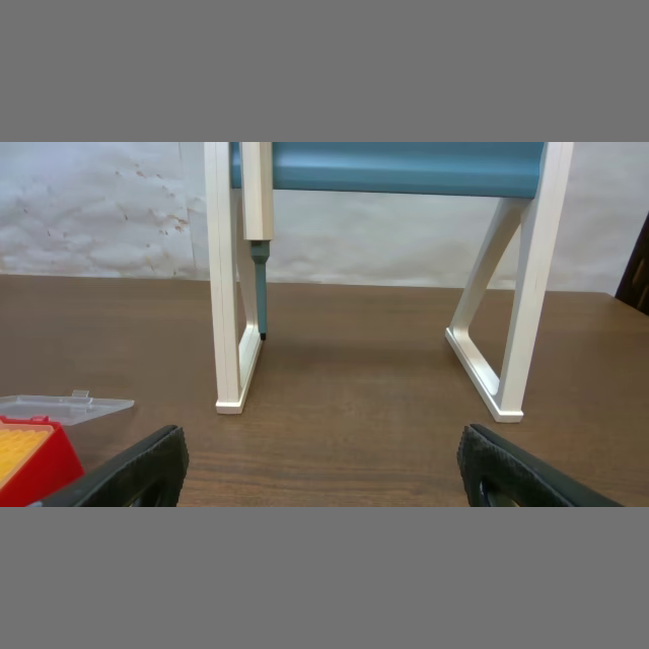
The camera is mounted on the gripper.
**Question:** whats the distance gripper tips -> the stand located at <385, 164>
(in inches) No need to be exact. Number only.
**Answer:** 10

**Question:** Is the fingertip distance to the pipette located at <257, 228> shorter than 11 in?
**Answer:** yes

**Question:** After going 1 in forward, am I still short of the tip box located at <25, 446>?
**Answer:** yes

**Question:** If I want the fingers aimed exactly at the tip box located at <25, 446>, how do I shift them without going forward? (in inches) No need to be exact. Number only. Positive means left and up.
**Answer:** (+8, -4)

